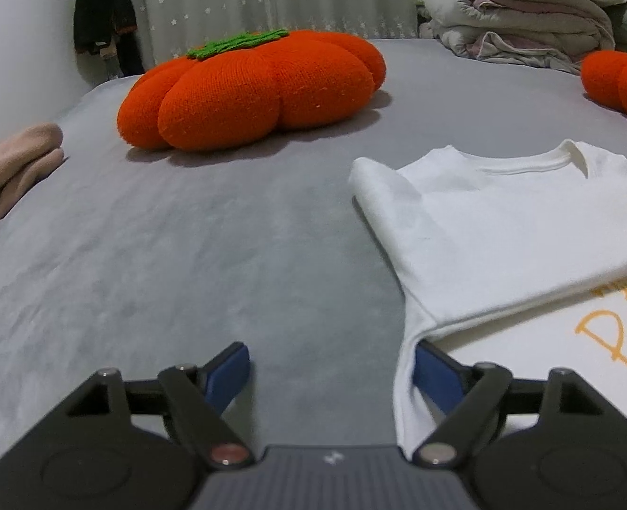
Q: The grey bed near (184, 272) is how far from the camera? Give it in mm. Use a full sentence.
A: Looking through the camera, the grey bed near (184, 272) is about 218 millimetres away.
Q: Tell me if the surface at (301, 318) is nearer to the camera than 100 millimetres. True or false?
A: false
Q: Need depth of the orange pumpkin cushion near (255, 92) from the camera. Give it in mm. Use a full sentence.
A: The range from the camera to the orange pumpkin cushion near (255, 92) is 328 millimetres.
